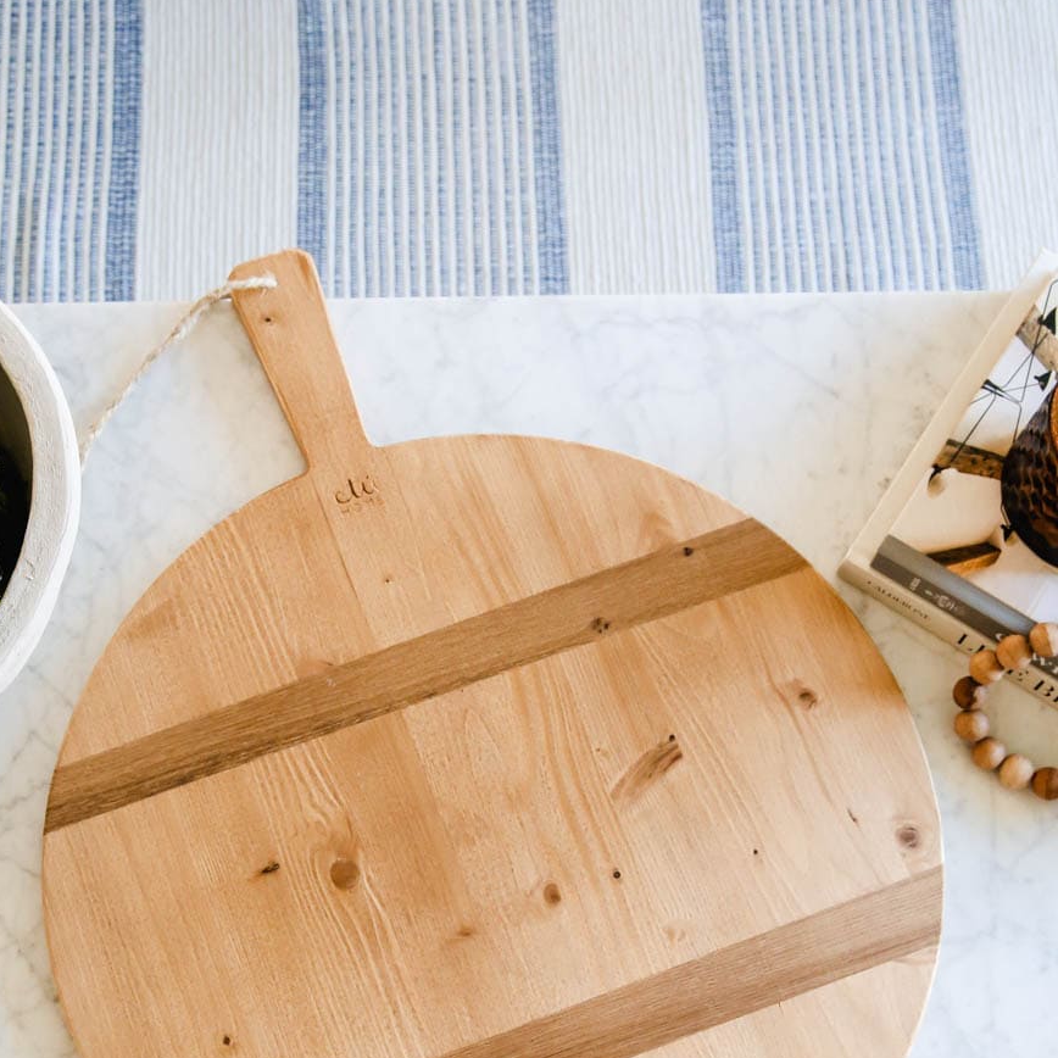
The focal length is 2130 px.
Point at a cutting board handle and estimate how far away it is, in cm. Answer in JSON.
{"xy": [302, 356], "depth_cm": 128.5}
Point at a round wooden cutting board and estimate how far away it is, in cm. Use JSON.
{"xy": [490, 868], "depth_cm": 120.6}
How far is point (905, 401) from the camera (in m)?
1.302
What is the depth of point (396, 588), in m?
1.241
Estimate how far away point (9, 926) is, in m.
1.236
